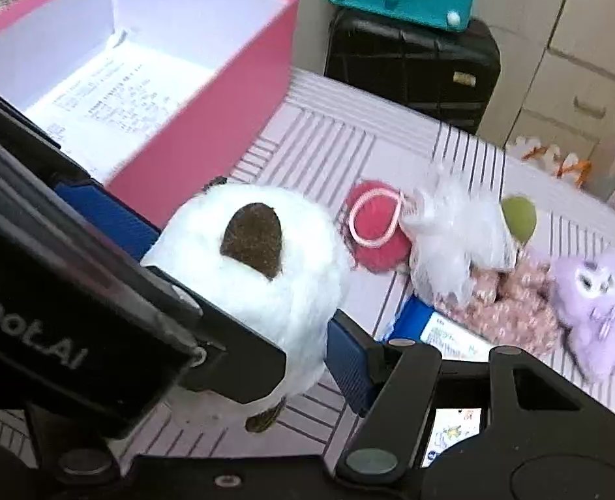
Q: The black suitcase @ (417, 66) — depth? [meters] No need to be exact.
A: Roughly 0.86 meters.
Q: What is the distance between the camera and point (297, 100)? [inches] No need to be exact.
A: I'd estimate 17 inches.
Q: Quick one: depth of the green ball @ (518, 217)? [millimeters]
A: Close to 335 millimeters.
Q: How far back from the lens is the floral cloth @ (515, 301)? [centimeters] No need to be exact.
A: That's 30 centimeters.
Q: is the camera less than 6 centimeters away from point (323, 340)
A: No
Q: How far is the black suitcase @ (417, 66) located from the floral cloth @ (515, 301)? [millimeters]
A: About 670 millimeters, straight-line.
